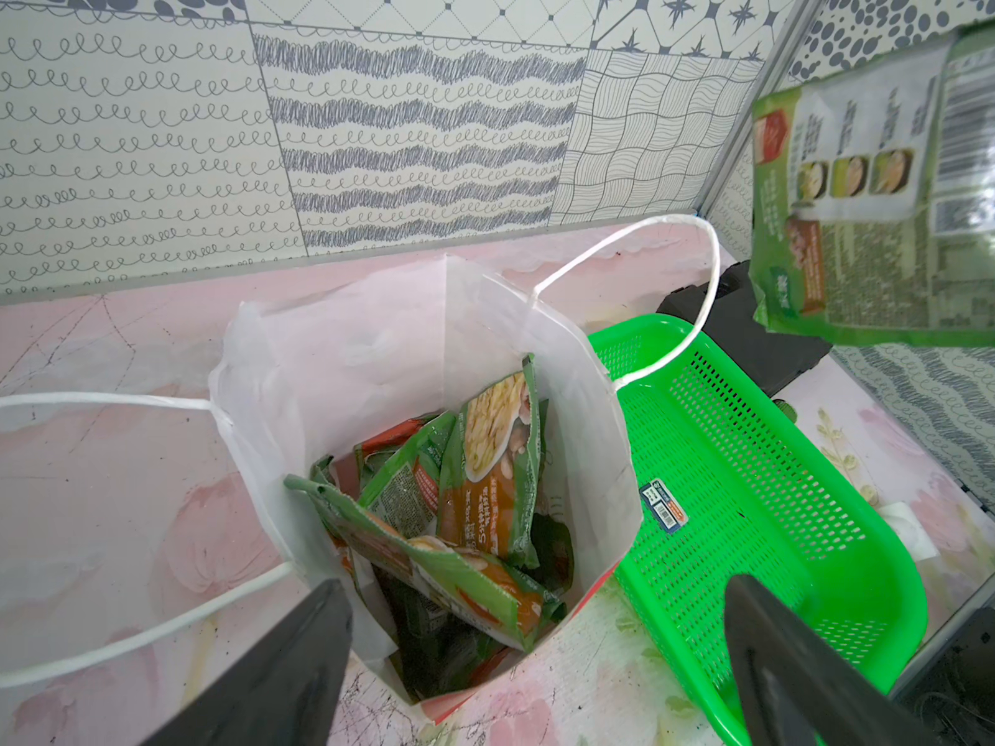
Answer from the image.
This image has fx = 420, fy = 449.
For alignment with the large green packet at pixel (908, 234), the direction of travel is right.
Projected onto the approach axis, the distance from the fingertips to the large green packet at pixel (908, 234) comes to 0.123 metres.
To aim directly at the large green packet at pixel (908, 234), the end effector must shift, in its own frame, up.
